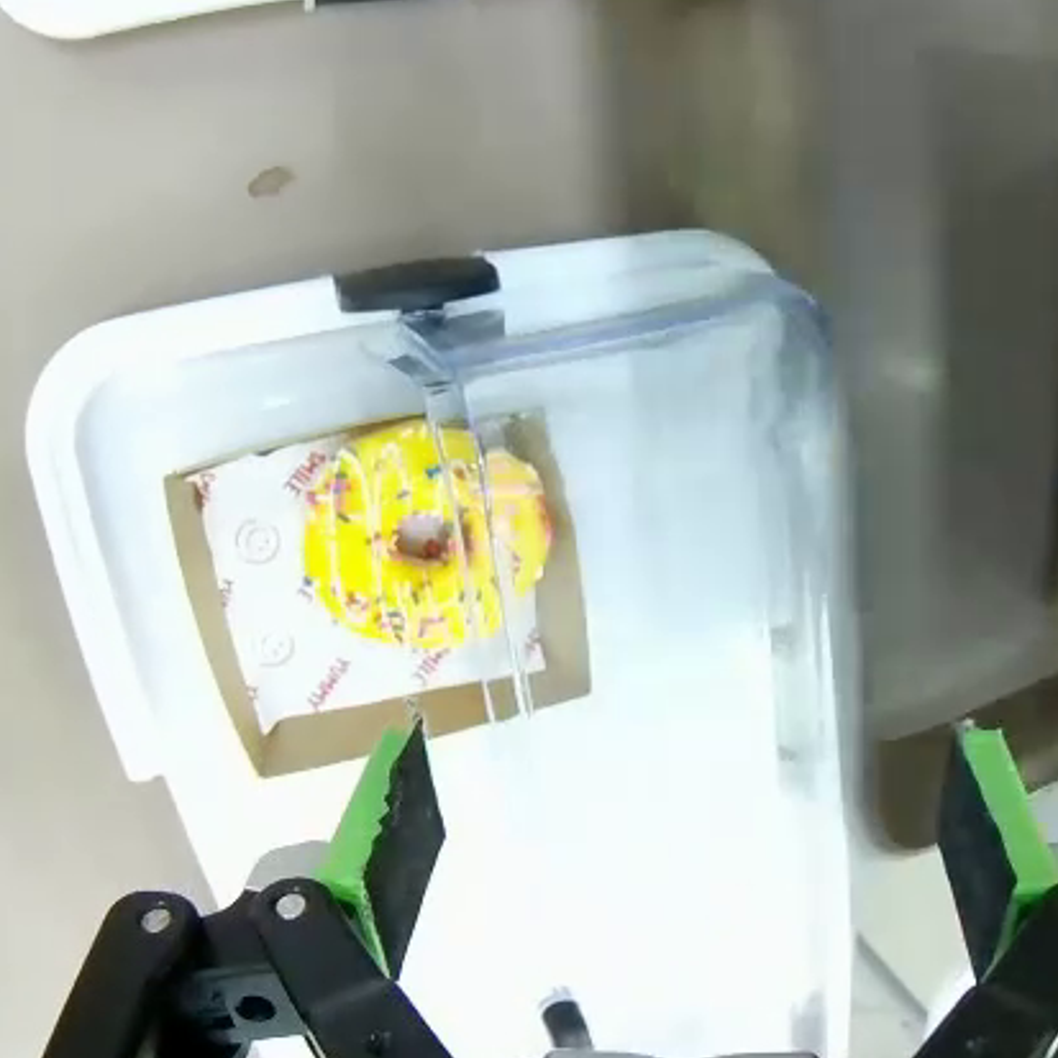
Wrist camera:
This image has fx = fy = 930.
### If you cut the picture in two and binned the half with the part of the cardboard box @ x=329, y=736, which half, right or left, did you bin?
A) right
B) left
B) left

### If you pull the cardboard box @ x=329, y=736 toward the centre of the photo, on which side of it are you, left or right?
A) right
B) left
A) right

